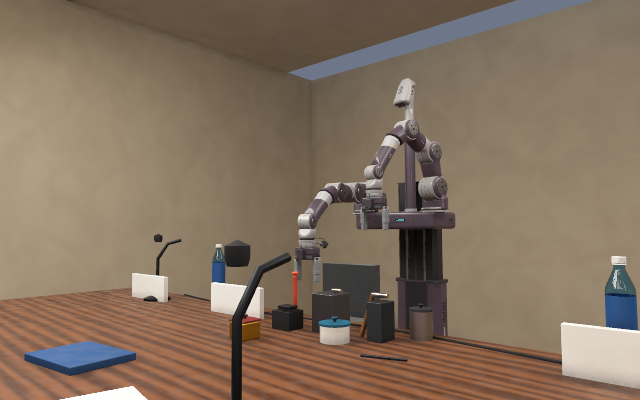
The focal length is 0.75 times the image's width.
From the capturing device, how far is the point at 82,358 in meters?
1.321

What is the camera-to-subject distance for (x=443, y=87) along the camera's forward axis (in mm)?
5273

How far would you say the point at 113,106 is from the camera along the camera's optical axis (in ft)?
14.806

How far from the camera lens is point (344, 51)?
548.2 cm

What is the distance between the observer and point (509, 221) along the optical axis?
473.1cm

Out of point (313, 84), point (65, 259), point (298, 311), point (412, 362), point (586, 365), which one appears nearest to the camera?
point (586, 365)

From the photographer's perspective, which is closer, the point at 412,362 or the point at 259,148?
the point at 412,362

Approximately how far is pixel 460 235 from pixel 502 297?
2.433ft

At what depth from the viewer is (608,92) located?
4.209 meters

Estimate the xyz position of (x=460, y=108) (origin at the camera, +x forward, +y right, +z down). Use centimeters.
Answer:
(512.9, 149.6, -97.4)

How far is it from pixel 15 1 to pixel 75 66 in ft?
2.094

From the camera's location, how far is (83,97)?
4312 millimetres

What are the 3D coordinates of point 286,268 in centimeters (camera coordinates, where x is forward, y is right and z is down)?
(608.9, -42.3, 86.6)

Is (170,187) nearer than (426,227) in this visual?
No

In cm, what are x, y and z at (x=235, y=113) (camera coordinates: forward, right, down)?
(559.1, -98.1, -100.4)

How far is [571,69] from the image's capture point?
4416mm

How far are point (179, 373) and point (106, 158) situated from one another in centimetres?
366.5

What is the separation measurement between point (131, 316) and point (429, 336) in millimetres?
1281

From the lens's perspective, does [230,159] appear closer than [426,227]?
No

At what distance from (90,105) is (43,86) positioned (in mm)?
401

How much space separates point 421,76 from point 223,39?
2225mm

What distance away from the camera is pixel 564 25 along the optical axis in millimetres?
4473

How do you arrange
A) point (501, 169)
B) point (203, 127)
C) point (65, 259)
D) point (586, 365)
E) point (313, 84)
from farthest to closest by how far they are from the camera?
1. point (313, 84)
2. point (203, 127)
3. point (501, 169)
4. point (65, 259)
5. point (586, 365)
